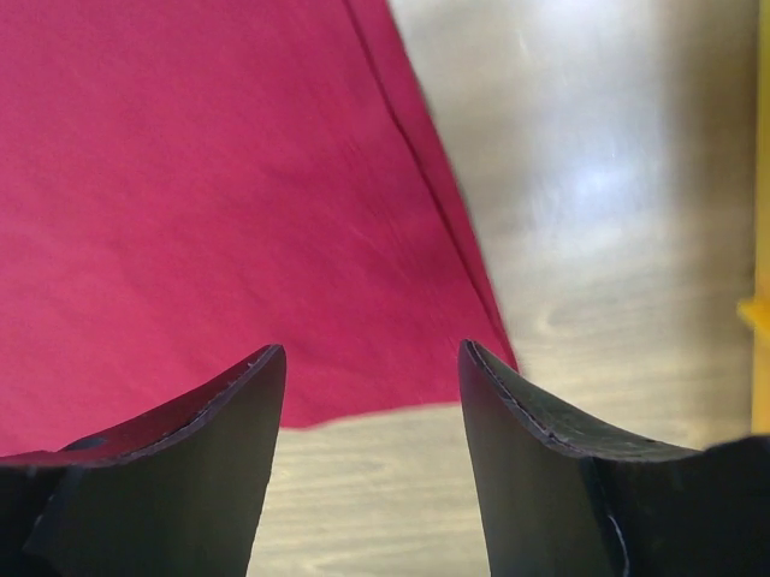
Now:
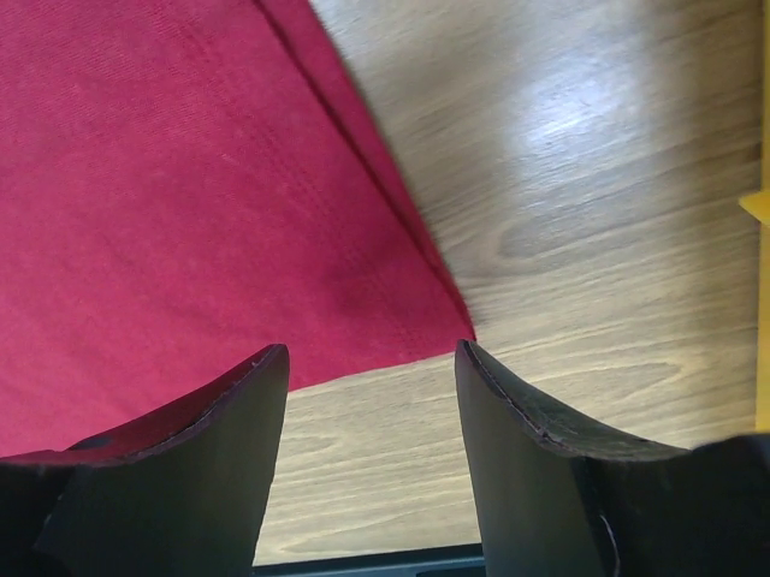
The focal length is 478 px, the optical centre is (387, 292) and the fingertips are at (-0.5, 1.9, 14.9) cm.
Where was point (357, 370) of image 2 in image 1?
[418, 405]
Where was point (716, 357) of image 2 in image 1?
[717, 429]
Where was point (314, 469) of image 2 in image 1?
[361, 490]
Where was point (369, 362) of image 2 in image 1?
[430, 398]
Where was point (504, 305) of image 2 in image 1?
[548, 367]
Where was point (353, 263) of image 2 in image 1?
[432, 315]
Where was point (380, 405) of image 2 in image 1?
[430, 438]
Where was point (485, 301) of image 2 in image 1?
[534, 362]
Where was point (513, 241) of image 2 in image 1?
[559, 317]
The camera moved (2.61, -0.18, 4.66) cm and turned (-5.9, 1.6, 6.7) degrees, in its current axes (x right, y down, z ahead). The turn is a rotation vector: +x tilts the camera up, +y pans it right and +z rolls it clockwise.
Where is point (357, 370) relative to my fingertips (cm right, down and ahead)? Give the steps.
Same point in image 1: (418, 405)
Lens distortion: small
With the camera's turn undone = (418, 405) rotated by (5.9, -1.6, -6.7) degrees = (414, 351)
Shift in x = 414 − 357 = 57 px
Pixels from centre = 414 − 387 = 27 px
Depth = (focal length × move right − pixels from centre × move ahead) / shift = (478 × 2.61 − 27 × 4.66) / 57 = (1247.58 − 125.82) / 57 = 1121.76 / 57 = 19.7 cm
Right of the camera = (x − centre x) × depth / focal length = (357 − 387) × 19.7 / 478 = -1.2 cm
Down from the camera = (y − centre y) × depth / focal length = (370 − 292) × 19.7 / 478 = 3.2 cm
From the fingertips = (right, down, depth) − fingertips = (-1.2, 3.2, 19.7) − (-0.5, 1.9, 14.9) = (-0.7, 1.3, 4.8) cm
Between the fingers? no
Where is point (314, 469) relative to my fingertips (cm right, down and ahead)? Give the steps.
Same point in image 1: (361, 490)
Lens distortion: small
With the camera's turn undone = (361, 490) rotated by (5.9, -1.6, -6.7) degrees = (368, 437)
Shift in x = 368 − 314 = 54 px
Pixels from centre = 368 − 387 = -19 px
Depth = (focal length × move right − pixels from centre × move ahead) / shift = (478 × 2.61 − (-19) × 4.66) / 54 = (1247.58 − (-88.54)) / 54 = 1336.12 / 54 = 24.7 cm
Right of the camera = (x − centre x) × depth / focal length = (314 − 387) × 24.7 / 478 = -3.8 cm
Down from the camera = (y − centre y) × depth / focal length = (469 − 292) × 24.7 / 478 = 9.1 cm
From the fingertips = (right, down, depth) − fingertips = (-3.8, 9.1, 24.7) − (-0.5, 1.9, 14.9) = (-3.3, 7.2, 9.8) cm
Between the fingers? no
